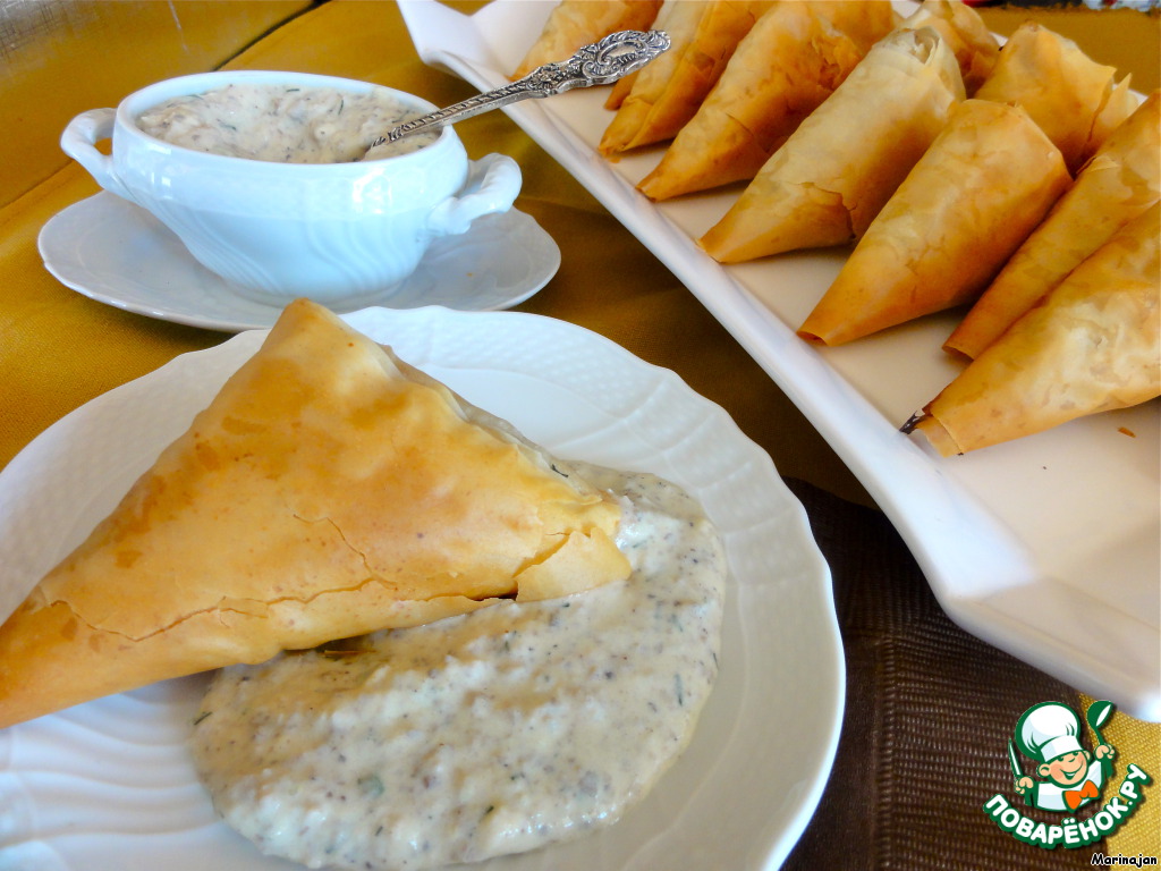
**Question:** Identify whichever of point (382, 518) and the creamy white dip in bowl at (290, 200) lies farther from the camera. Reply in plain English.
**Answer:** The creamy white dip in bowl at (290, 200) is farther.

**Question:** What's the z-distance of the ornate silver spoon from the camera, in inches? Reply in plain English.
**Answer:** Approximately 14.2 inches.

**Question:** Judge whether the white saucer under bowl at (204, 297) lies more than 8 inches away from the camera. Return a boolean.
**Answer:** True

**Question:** Tell me: the golden filo pastry pie at (946, 223) or point (872, 554), which is nearer the camera? Reply in plain English.
**Answer:** It's point (872, 554).

**Question:** Estimate the camera's range to point (438, 82). Give it in inches. Reply in plain English.
**Answer:** Depth: 18.7 inches.

**Question:** For this image, determine the depth of point (189, 581). Give it in inches. Reply in plain English.
**Answer:** Its depth is about 8.5 inches.

